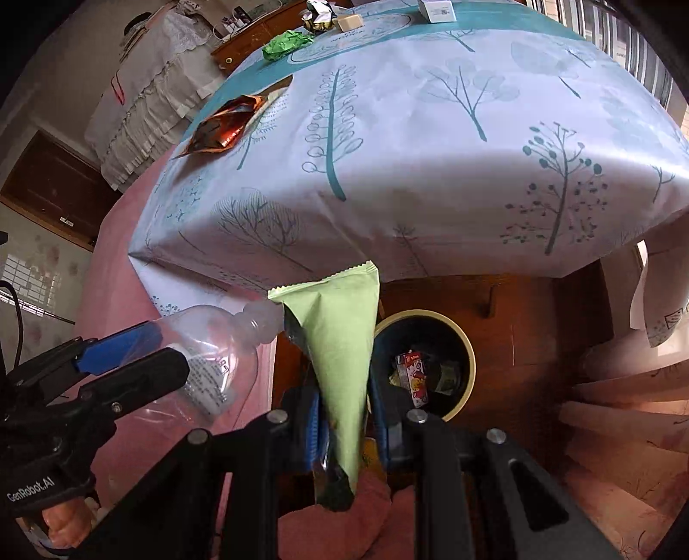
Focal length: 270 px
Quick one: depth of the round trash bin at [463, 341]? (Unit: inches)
Approx. 18 in

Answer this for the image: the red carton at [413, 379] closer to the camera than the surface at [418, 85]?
No

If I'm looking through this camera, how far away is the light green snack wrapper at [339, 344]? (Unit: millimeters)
Approx. 104 mm

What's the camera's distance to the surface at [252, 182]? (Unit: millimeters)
Approx. 170 mm

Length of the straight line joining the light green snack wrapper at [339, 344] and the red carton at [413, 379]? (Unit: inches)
Approx. 21 in

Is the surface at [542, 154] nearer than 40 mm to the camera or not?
No

